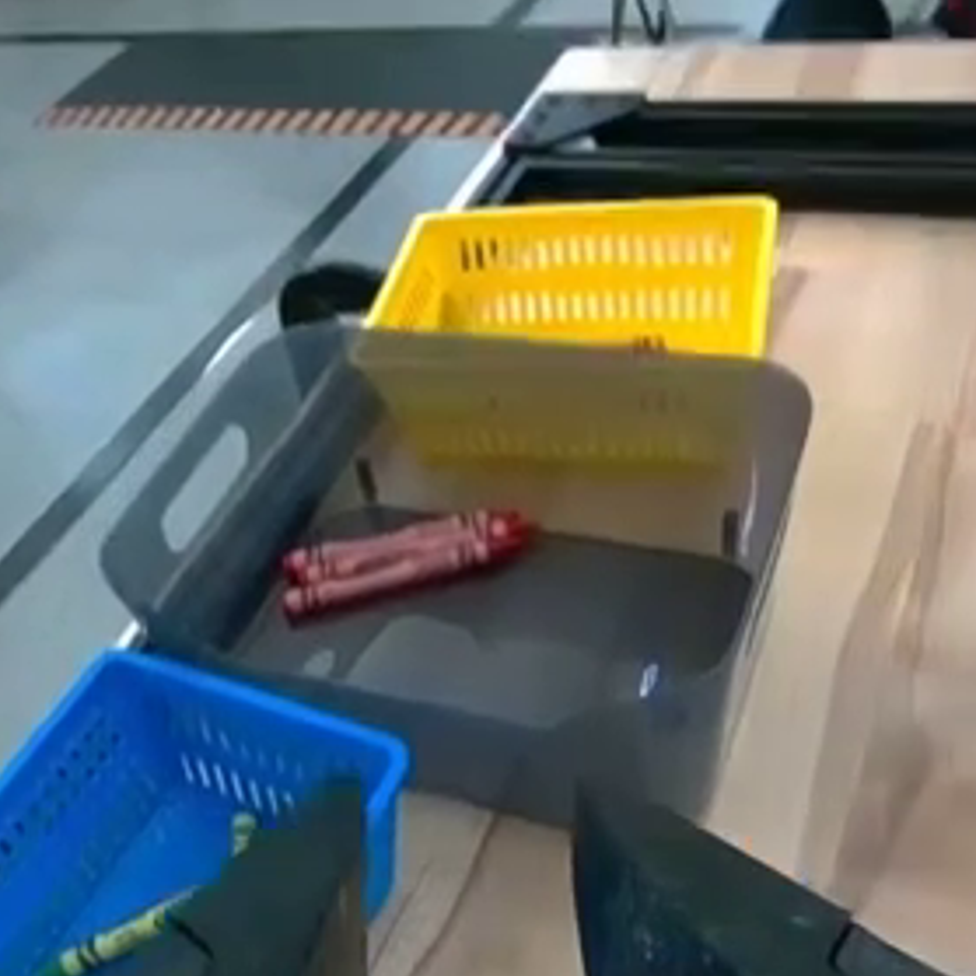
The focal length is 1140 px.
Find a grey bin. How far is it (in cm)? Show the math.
Pixel: (550, 669)
Endpoints: (162, 469), (756, 617)
Apparent span = √((756 − 162)² + (617 − 469)²) = 612 px
Real span ≈ 20.8 cm
Depth = focal length × real span ÷ apparent span = 1140 × 20.8 ÷ 612 = 38.7 cm
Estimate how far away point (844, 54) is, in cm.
62.2
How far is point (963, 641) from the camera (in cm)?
36.0
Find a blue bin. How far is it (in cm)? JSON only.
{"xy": [169, 746], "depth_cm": 37.1}
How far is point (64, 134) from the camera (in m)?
2.986
